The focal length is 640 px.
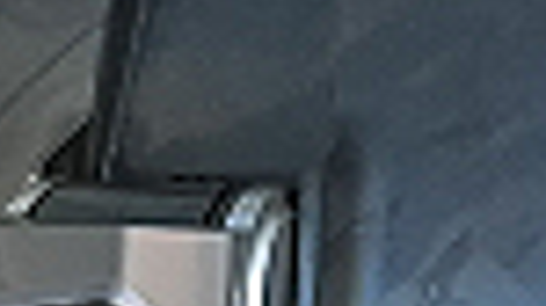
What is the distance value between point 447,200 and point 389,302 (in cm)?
7.7

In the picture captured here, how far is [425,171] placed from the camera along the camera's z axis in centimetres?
42.3

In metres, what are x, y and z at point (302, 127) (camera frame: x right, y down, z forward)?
(0.023, -0.019, 0.493)

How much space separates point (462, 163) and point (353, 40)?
0.391ft

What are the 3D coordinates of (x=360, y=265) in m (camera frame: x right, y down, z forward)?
(0.058, 0.075, 0.418)

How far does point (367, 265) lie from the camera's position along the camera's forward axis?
0.417m

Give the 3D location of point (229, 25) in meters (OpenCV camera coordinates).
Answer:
(-0.036, -0.105, 0.542)

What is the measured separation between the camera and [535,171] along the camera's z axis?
402mm

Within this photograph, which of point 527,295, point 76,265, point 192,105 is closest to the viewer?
point 76,265

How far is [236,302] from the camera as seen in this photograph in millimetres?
360

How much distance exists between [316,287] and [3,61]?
353 mm

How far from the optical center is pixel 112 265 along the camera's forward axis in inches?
10.75

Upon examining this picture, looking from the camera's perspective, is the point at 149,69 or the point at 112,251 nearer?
the point at 112,251

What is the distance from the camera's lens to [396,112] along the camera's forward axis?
0.439 meters

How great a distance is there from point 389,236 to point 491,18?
0.530 ft

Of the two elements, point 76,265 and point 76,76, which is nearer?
point 76,265

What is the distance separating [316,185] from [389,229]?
57 millimetres

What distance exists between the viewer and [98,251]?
26.7cm

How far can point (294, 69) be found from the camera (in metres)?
0.509

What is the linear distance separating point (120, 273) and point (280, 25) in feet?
0.994

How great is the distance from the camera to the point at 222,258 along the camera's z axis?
345 mm

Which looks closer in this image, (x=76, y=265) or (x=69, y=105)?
(x=76, y=265)

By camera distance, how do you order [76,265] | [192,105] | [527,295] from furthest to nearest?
[192,105], [527,295], [76,265]
